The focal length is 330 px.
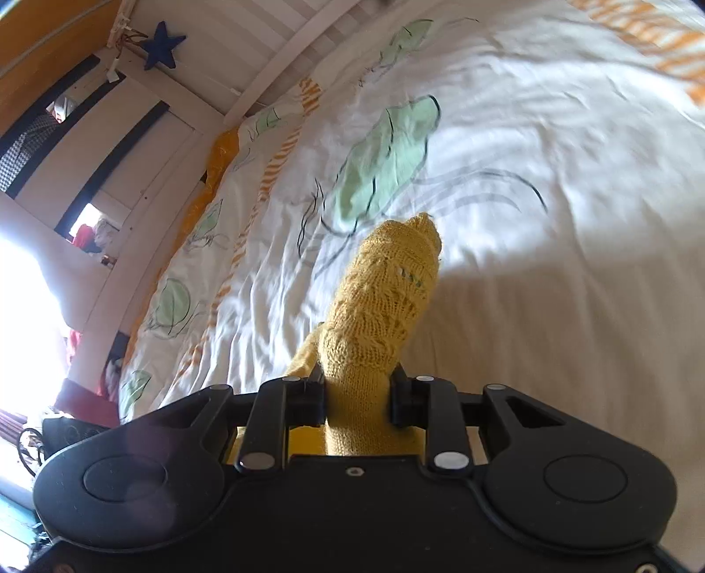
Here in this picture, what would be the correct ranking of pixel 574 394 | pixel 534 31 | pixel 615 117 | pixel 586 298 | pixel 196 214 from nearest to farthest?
pixel 574 394, pixel 586 298, pixel 615 117, pixel 534 31, pixel 196 214

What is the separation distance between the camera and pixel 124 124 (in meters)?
0.96

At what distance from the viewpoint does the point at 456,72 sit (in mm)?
398

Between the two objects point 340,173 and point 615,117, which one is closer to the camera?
point 615,117

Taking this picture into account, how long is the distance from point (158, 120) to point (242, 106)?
14.79 inches

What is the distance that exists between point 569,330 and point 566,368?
22mm

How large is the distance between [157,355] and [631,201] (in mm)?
862

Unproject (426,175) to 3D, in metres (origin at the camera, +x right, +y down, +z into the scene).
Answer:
(0.075, -0.123, 0.337)

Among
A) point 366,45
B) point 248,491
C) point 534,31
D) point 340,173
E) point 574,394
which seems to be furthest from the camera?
point 366,45

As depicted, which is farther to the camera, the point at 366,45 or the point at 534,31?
the point at 366,45

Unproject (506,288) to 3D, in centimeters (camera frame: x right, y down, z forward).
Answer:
(9.6, -0.1, 19.8)

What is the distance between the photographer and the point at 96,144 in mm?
873

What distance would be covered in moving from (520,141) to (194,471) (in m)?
0.31

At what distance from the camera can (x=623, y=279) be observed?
0.458 feet

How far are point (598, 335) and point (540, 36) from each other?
410mm

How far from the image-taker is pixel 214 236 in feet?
2.68

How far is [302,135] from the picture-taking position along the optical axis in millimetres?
849

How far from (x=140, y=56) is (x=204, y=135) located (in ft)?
1.82

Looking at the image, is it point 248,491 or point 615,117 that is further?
point 615,117

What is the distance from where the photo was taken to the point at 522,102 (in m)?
0.26

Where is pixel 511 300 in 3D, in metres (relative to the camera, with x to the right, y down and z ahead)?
(0.097, 0.007, 0.191)

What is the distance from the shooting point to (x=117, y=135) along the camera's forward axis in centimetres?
93.8

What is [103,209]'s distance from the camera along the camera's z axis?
90.6 cm
